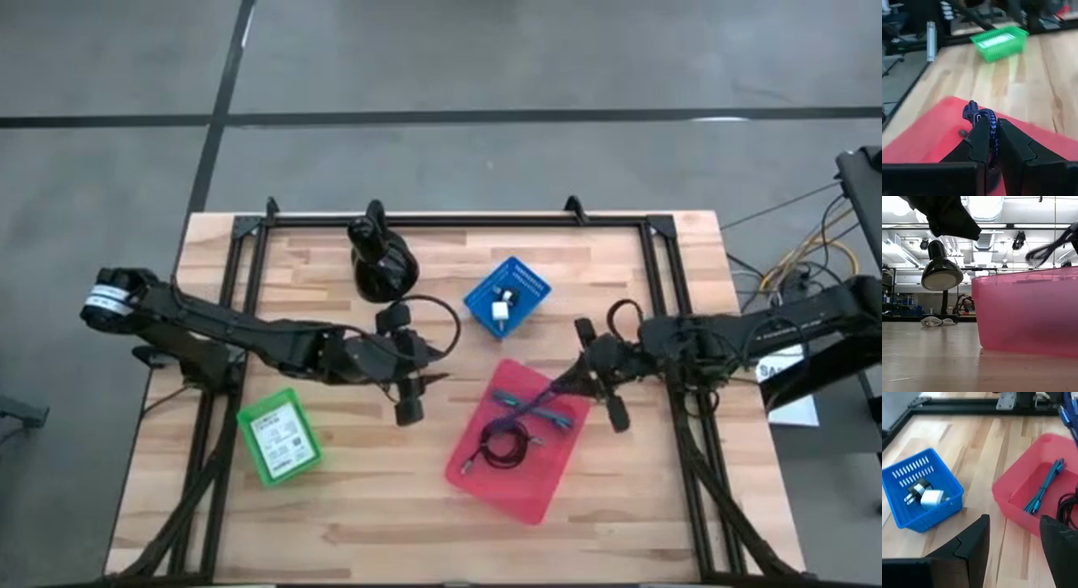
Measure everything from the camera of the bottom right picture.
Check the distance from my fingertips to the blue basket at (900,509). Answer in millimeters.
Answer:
Approximately 266 millimetres.
